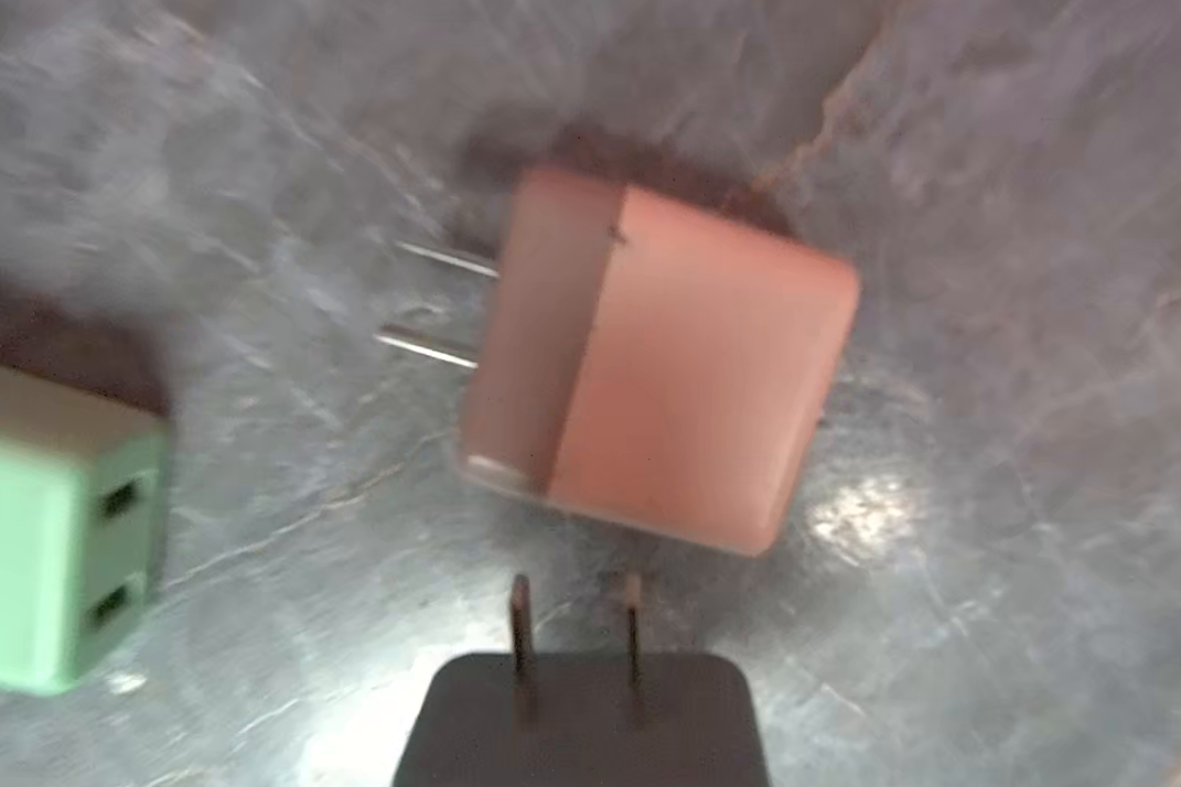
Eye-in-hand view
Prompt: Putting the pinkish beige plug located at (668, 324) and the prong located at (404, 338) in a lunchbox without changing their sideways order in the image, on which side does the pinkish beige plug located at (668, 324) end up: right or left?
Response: right

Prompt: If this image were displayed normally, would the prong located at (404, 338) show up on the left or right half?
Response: left

